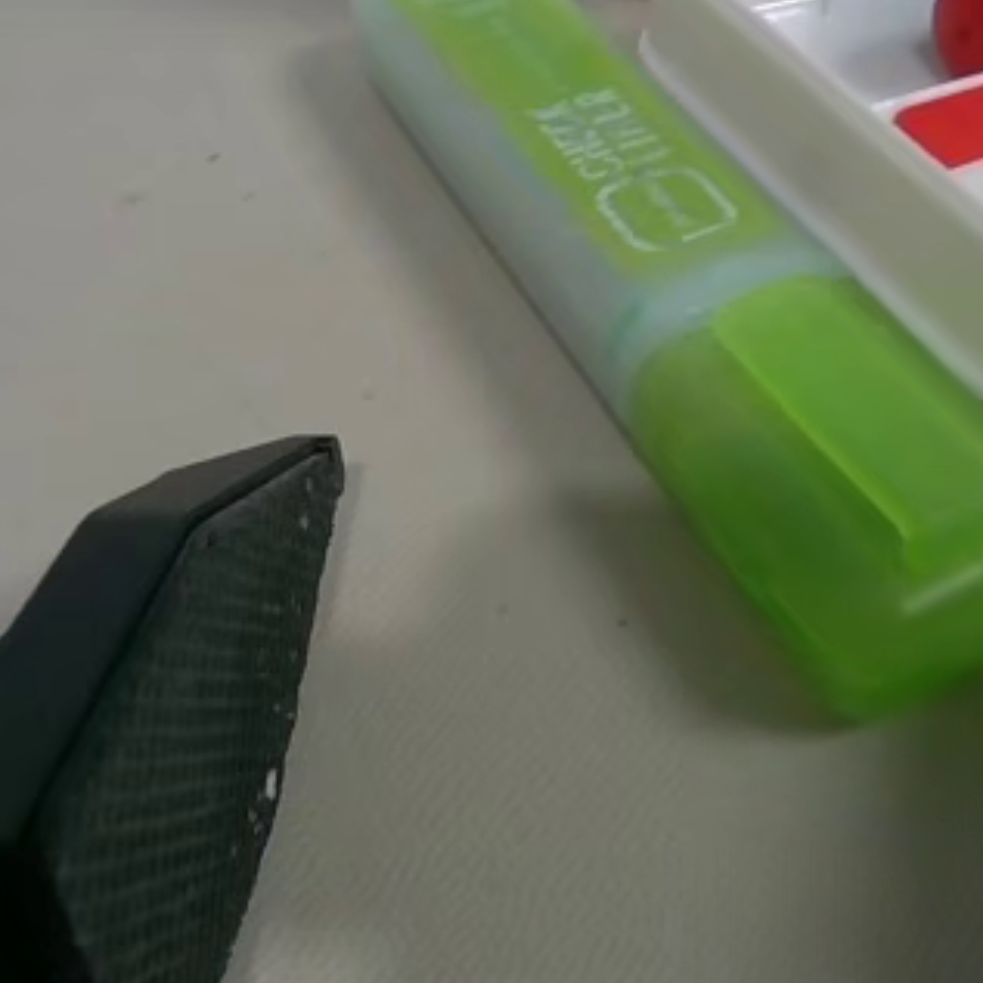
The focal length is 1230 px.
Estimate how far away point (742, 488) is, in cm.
10.0
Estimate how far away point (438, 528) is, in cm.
10.9
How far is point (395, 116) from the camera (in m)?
0.155
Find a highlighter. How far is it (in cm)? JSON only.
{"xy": [714, 370], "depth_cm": 10.6}
